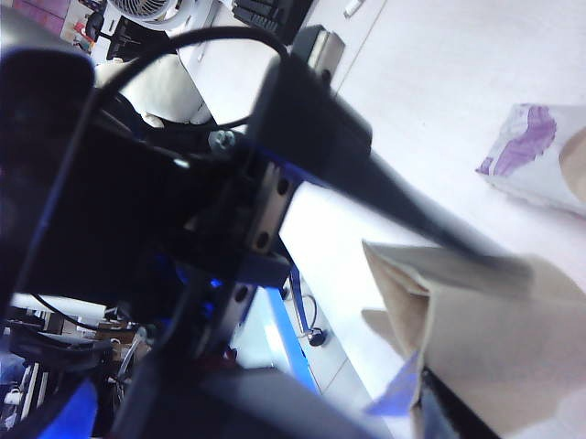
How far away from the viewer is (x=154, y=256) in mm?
134

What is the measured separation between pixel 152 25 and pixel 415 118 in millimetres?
1106

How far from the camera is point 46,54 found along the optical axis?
74mm

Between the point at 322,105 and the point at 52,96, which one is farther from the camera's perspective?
the point at 322,105

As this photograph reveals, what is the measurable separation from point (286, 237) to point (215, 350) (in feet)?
1.10

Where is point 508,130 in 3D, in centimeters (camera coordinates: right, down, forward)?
(12.3, -5.1, 24.4)

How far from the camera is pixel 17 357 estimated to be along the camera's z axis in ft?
9.12

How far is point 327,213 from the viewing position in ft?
1.38

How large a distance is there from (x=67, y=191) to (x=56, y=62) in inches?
1.64

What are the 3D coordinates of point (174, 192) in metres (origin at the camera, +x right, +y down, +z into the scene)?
(-0.040, -0.008, 0.134)

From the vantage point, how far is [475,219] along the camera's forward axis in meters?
0.27

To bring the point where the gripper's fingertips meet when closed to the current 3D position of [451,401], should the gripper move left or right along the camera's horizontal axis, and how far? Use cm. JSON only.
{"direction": "right", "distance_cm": 4.0}

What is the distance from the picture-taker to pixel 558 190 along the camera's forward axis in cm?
20.7

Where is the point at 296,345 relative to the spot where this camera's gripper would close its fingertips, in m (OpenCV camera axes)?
(0.007, 0.095, 0.336)

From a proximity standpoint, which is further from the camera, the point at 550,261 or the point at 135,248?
the point at 550,261

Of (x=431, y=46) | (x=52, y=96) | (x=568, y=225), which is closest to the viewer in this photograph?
(x=52, y=96)

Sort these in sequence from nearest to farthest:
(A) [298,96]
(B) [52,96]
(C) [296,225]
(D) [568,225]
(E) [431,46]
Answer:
(B) [52,96] < (A) [298,96] < (D) [568,225] < (E) [431,46] < (C) [296,225]

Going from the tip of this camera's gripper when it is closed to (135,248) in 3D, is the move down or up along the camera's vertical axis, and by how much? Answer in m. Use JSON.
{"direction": "up", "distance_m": 0.028}

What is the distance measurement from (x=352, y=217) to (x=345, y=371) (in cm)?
120.7

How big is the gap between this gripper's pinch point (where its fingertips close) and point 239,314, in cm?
5.2

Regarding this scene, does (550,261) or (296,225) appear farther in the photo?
(296,225)

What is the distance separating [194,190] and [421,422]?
0.09 meters

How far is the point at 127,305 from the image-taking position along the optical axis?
0.13m

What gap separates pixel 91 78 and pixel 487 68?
293mm

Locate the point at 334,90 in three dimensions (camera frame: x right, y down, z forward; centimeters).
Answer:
(4.2, -14.8, 48.0)

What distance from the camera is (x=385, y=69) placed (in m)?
0.41

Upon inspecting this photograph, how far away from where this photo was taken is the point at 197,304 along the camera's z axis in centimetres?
13.9
